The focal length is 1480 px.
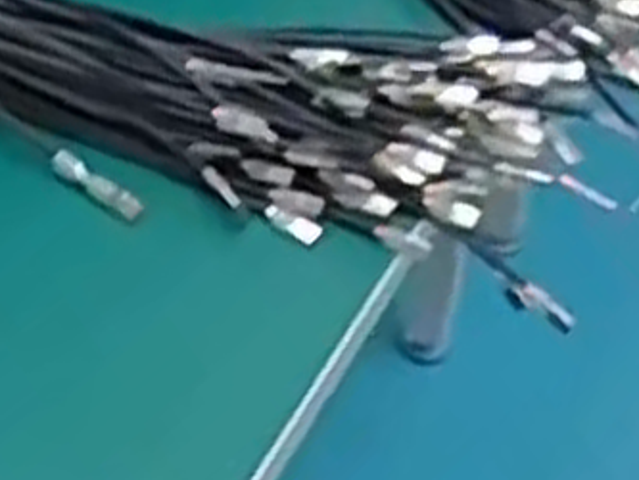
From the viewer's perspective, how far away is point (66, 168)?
0.614m

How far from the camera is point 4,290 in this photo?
23.55 inches

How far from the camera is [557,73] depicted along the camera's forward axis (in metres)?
0.675

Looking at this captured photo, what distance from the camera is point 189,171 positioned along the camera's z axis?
24.16 inches

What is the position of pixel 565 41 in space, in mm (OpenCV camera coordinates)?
(117, -95, 714)

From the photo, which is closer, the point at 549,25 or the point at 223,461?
the point at 223,461

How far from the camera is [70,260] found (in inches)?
23.71

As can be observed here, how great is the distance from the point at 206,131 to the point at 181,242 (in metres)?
0.050

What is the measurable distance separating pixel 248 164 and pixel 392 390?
1.106 meters

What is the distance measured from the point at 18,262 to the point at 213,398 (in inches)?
3.91

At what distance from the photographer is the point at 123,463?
24.18 inches

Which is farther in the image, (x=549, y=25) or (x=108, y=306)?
(x=549, y=25)

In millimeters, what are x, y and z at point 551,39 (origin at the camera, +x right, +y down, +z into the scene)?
(111, -96, 717)

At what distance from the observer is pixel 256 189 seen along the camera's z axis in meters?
0.623

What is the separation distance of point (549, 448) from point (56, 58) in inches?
59.09

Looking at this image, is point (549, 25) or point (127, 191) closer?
point (127, 191)

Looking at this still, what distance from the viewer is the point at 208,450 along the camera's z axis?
622 millimetres

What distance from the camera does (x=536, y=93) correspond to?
679 millimetres

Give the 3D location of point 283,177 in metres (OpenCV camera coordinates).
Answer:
(-0.015, -0.026, 0.621)

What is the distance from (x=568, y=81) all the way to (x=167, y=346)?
221mm

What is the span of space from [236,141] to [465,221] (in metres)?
0.100
